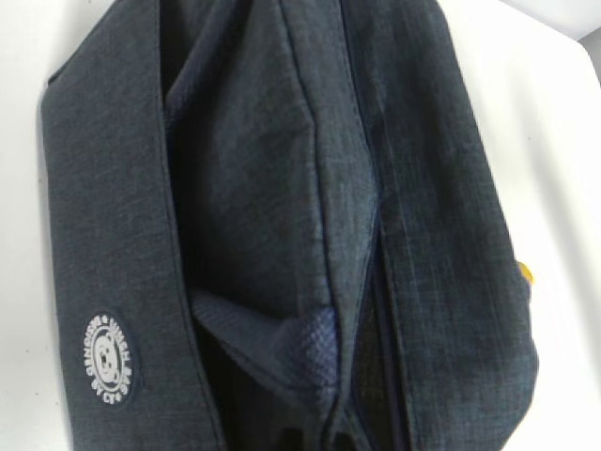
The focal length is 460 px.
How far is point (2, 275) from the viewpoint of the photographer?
242mm

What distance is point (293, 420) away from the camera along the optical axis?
0.397 ft
